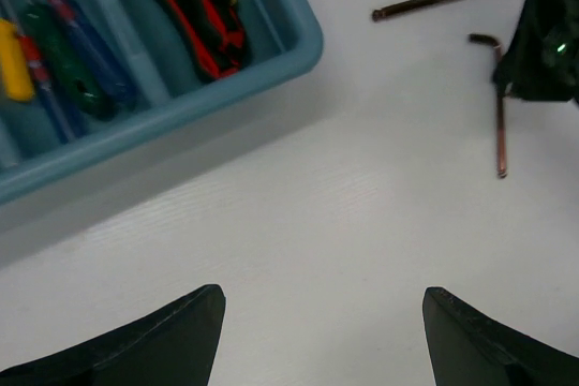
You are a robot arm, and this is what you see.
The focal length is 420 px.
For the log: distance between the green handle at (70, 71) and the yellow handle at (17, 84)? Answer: About 1.6 in.
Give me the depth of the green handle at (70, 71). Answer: About 13.3 in.
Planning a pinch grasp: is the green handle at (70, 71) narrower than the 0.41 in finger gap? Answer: No.
